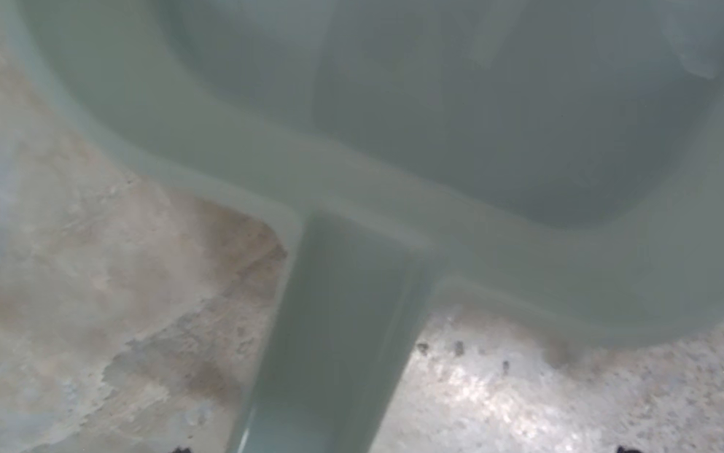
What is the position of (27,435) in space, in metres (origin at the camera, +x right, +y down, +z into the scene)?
(-0.075, 0.044, 0.121)

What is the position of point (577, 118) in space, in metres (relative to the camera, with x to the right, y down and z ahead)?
(0.040, -0.019, 0.087)

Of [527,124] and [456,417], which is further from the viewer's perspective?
[456,417]

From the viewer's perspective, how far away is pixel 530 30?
0.269 ft

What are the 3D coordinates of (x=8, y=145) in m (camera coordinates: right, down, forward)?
(-0.065, -0.015, 0.097)

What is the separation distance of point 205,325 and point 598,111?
88mm

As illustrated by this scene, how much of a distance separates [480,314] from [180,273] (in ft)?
0.204

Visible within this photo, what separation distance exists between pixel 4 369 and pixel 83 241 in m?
0.036

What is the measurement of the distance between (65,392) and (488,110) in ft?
0.350

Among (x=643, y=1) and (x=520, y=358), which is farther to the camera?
(x=520, y=358)

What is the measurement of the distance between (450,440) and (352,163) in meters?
0.065

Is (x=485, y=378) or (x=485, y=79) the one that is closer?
(x=485, y=79)

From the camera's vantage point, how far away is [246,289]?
104 mm

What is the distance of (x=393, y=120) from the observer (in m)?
0.090

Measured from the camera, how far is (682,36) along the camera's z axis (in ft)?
0.263

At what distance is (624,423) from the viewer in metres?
0.109

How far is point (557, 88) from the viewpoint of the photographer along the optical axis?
85mm

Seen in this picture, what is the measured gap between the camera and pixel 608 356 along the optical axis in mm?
104

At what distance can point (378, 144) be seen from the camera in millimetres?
91

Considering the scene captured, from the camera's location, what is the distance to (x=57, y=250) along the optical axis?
0.342 feet

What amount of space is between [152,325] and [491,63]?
0.085 meters
